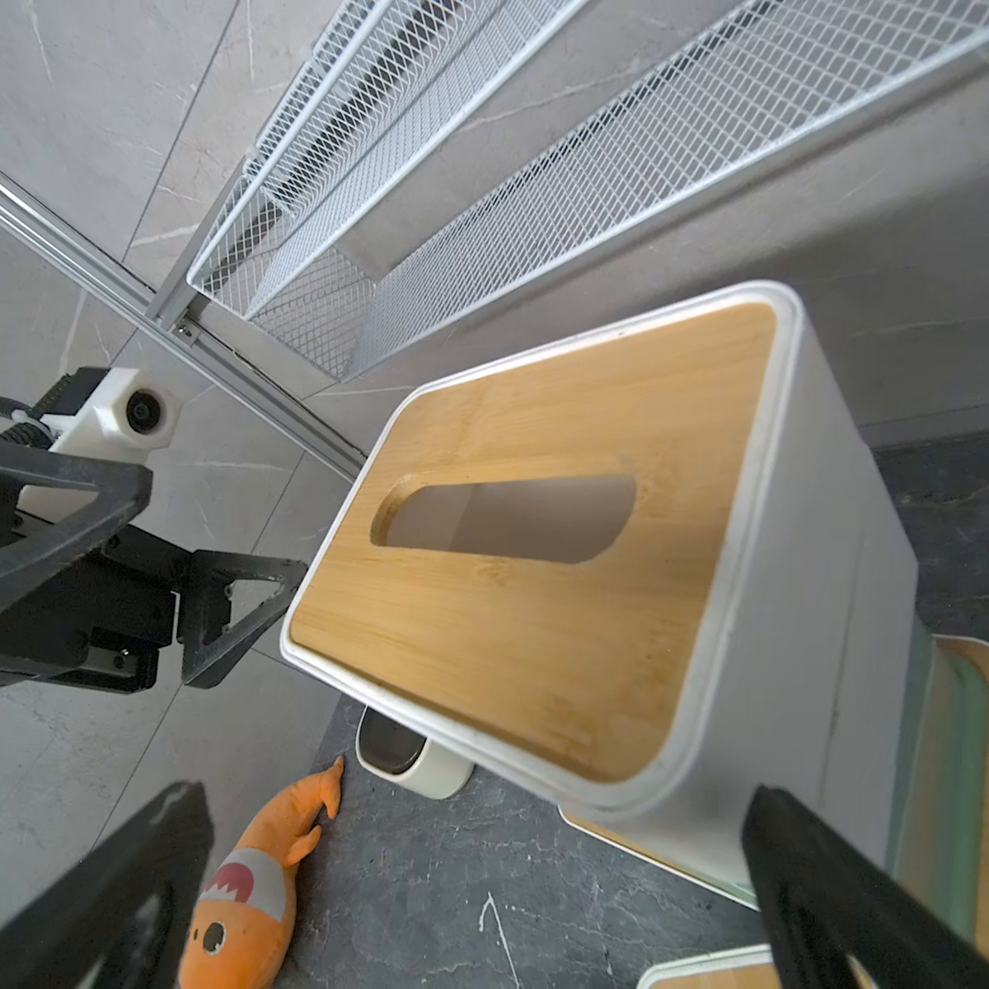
- What is the lateral distance, with direction, from the gripper tips to the bamboo-lidded box at pixel 609,585?
1. left: 0.027 meters
2. right: 0.027 meters
- 2
- How far forward is the bamboo-lidded box at pixel 609,585, measured from the fingertips along where the gripper points?
1. 0.023 meters
2. 0.117 meters
3. 0.068 meters
4. 0.040 meters
- 4
